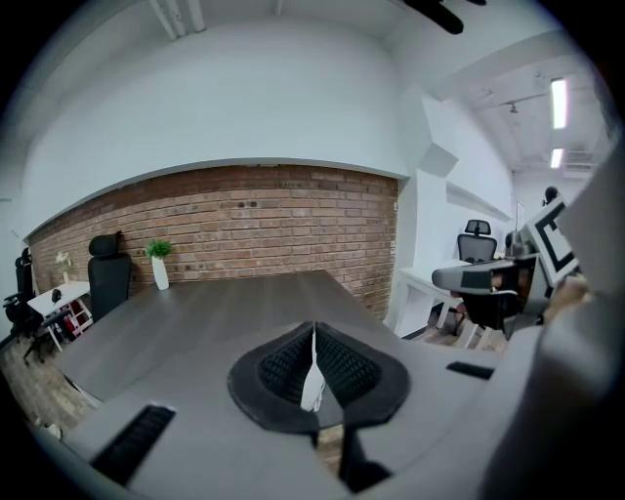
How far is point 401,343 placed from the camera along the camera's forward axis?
35.3 centimetres

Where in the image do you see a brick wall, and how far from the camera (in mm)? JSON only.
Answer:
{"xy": [255, 229], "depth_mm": 846}

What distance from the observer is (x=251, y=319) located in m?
0.489

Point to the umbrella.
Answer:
(312, 388)

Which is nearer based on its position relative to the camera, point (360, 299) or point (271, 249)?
point (271, 249)

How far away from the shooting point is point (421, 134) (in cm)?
72.4

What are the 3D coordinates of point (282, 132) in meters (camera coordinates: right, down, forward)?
(-0.154, -0.635, 0.655)

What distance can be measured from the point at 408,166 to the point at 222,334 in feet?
4.738

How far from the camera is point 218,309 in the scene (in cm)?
53.7

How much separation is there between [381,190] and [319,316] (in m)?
0.998

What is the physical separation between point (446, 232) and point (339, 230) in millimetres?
1025

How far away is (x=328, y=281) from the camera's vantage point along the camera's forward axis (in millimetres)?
818

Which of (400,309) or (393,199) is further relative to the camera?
(393,199)

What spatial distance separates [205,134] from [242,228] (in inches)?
22.40

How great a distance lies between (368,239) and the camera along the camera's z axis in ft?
3.484

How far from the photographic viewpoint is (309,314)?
1.728 feet

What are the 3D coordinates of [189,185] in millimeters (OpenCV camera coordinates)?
(-726, -396, 691)

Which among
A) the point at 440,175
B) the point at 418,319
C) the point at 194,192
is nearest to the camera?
the point at 194,192

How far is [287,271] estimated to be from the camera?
94.4 centimetres
